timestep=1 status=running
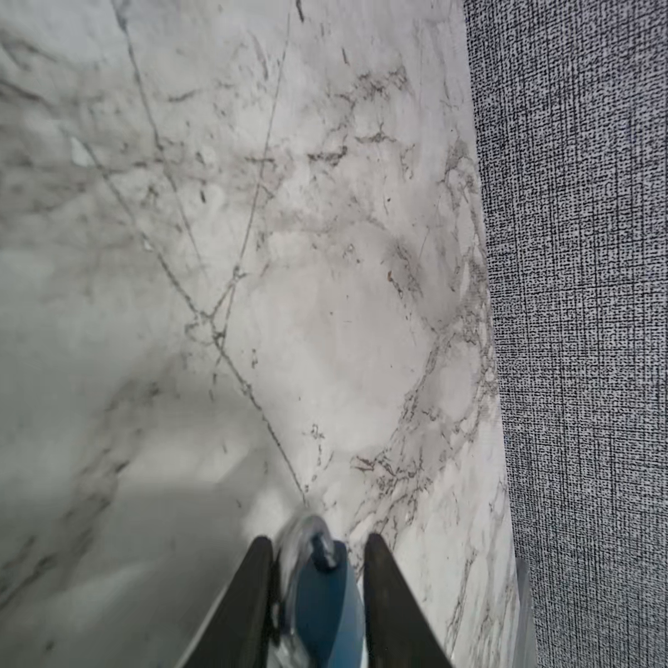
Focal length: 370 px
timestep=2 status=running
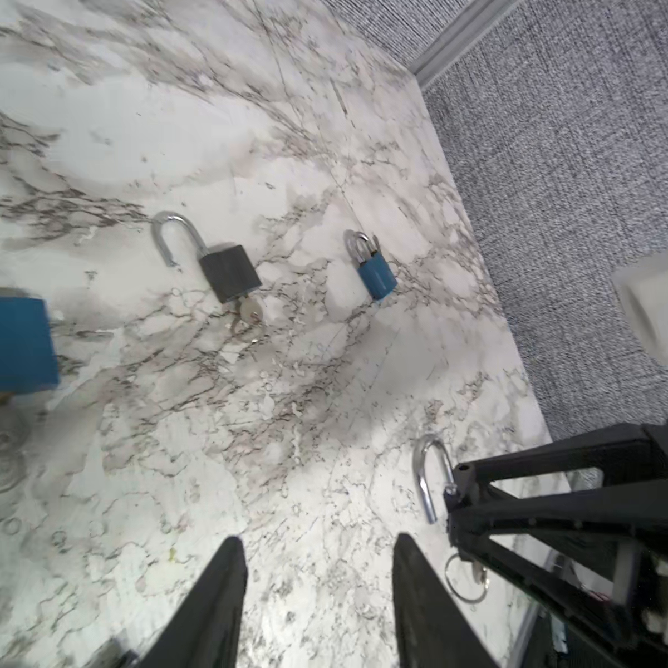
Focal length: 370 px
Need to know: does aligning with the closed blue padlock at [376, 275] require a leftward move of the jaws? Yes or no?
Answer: No
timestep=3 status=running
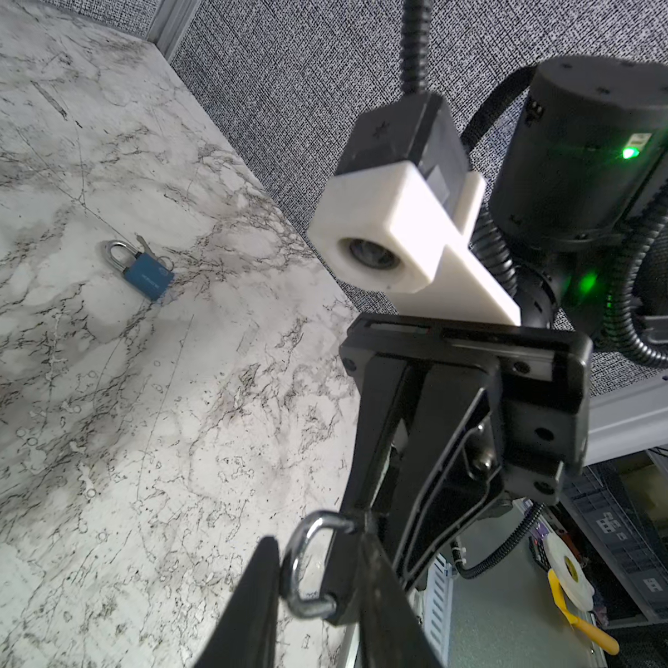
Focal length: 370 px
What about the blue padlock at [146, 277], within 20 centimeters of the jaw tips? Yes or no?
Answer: No
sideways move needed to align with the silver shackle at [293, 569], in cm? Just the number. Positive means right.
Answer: -0.5
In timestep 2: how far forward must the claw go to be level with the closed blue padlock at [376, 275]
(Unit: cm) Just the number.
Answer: 27.3
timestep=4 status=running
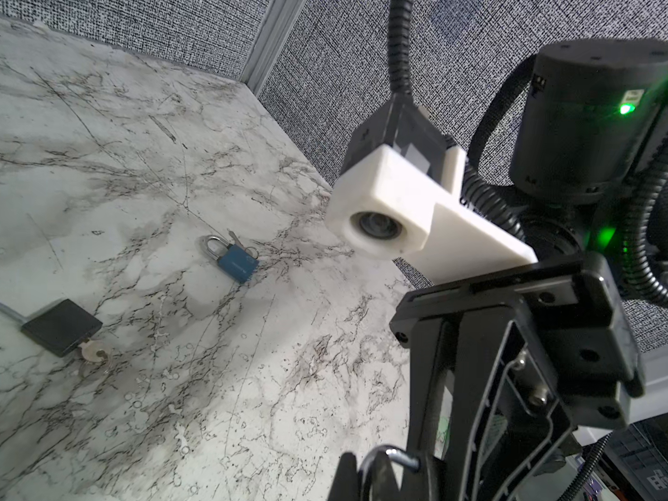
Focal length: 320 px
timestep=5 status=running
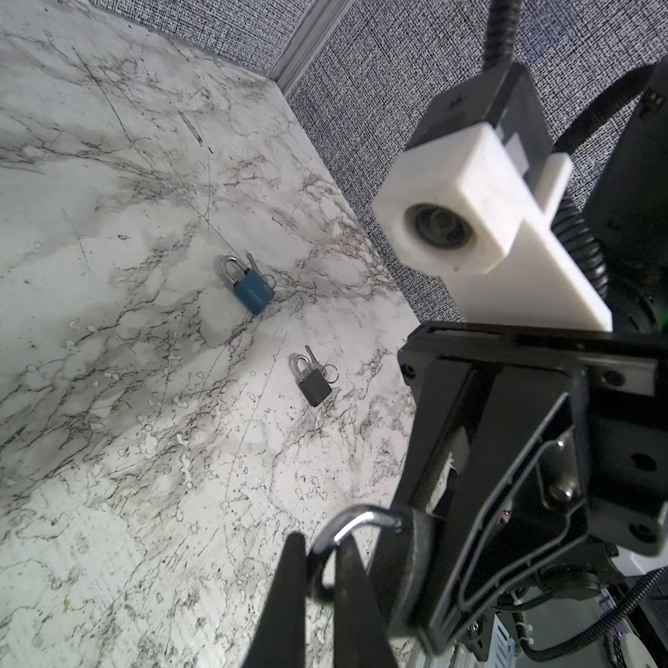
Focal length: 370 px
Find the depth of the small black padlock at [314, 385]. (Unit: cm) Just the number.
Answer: 38.7
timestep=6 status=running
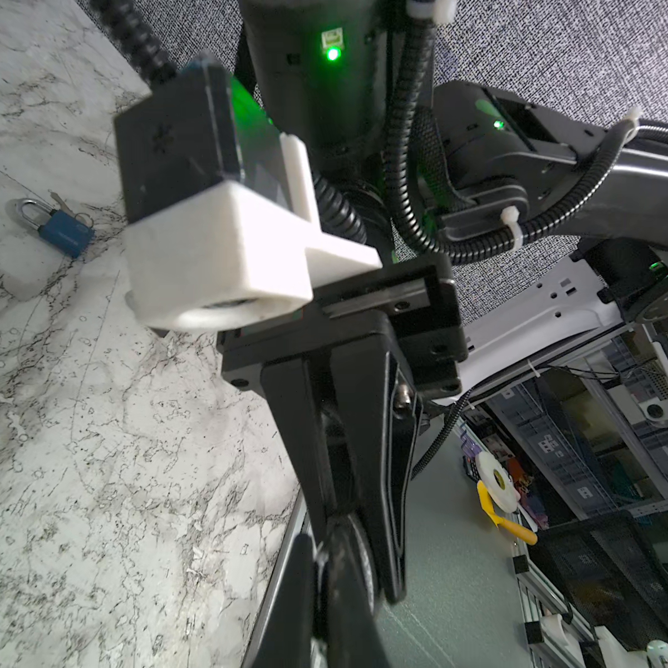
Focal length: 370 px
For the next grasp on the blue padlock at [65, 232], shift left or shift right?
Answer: left
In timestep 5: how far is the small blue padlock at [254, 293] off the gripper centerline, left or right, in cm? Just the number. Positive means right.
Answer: -5.8
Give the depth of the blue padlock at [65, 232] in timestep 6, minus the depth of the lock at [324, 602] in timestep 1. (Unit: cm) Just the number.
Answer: 26.6
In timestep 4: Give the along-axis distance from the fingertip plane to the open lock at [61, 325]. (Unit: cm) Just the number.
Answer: 12.9
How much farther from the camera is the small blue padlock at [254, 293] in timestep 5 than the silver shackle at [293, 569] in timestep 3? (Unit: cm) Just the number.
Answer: 29.2
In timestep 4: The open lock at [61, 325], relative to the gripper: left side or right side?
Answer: left
